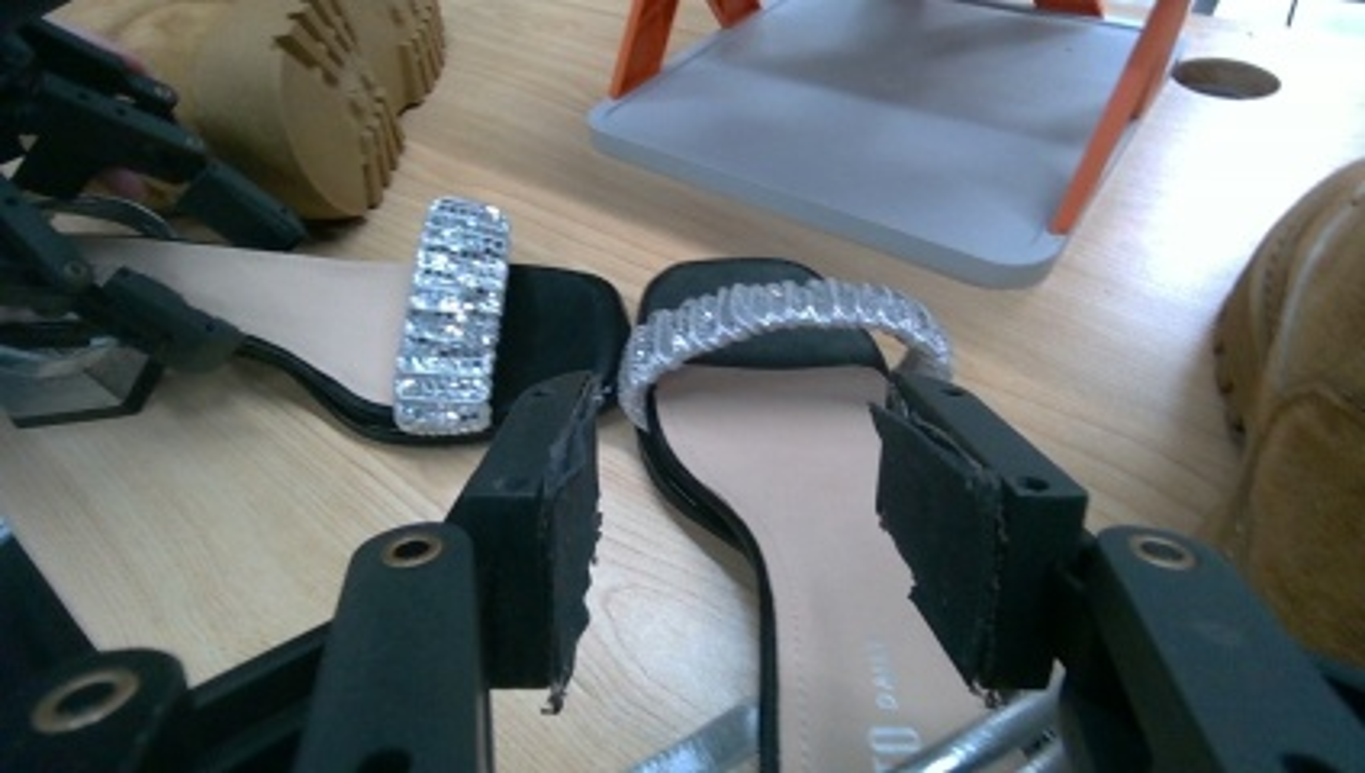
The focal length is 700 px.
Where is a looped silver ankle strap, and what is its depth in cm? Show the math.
Position in the image: (442, 378)
Opposite edges: (408, 313), (501, 324)
Size in the image = √((501 - 408)² + (324 - 313)²) = 94 px
Physical size ≈ 2.9 cm
Depth = focal length · physical size / size in the image = 700 · 2.9 / 94 = 21.6 cm
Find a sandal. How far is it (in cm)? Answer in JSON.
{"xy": [761, 446], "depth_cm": 21.1}
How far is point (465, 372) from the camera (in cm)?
22.3
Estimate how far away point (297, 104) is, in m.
0.29
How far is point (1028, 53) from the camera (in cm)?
39.0
